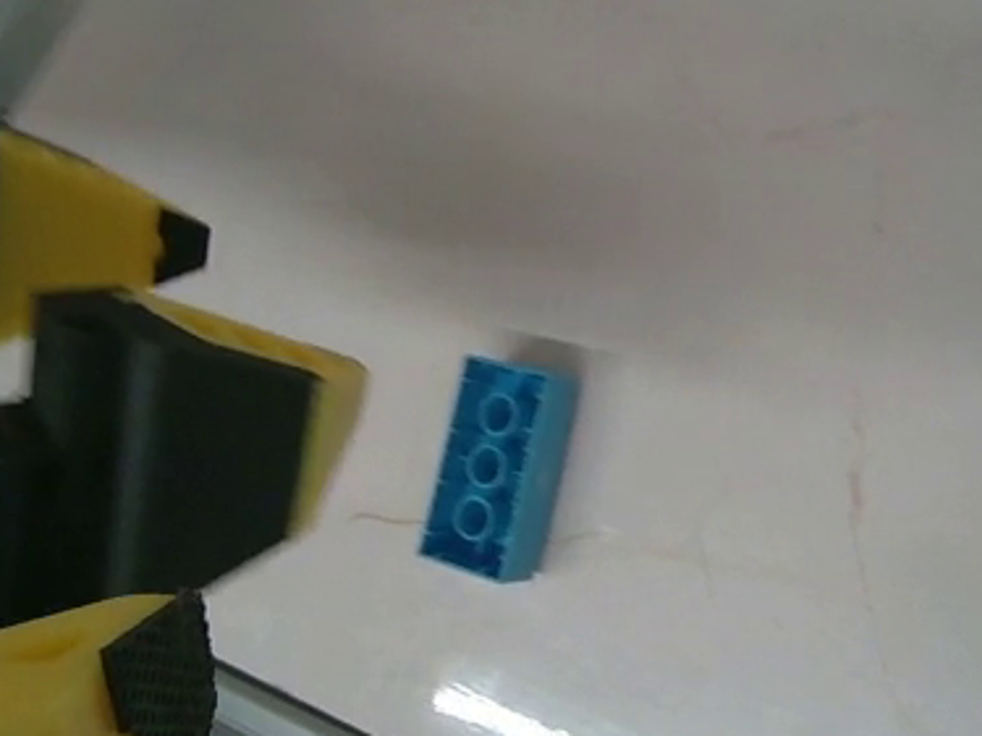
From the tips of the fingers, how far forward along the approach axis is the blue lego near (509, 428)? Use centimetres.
approx. 19.0 cm

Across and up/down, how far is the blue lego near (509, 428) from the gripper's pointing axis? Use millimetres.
28 mm to the left, 108 mm down

